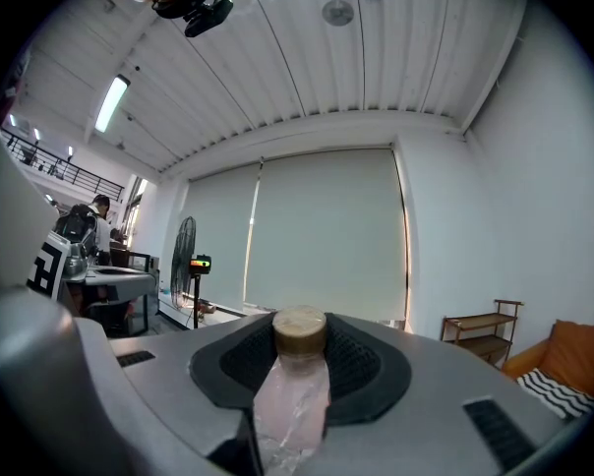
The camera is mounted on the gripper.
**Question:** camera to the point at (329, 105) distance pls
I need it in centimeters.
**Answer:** The point at (329, 105) sits about 140.4 centimeters away.

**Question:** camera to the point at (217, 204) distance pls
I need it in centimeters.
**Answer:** The point at (217, 204) sits about 212.9 centimeters away.

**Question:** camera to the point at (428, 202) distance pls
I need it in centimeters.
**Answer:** The point at (428, 202) sits about 107.6 centimeters away.

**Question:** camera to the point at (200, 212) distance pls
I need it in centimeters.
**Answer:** The point at (200, 212) sits about 224.7 centimeters away.

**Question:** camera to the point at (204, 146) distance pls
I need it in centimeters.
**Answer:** The point at (204, 146) sits about 209.0 centimeters away.

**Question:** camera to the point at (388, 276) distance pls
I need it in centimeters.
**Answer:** The point at (388, 276) sits about 126.7 centimeters away.

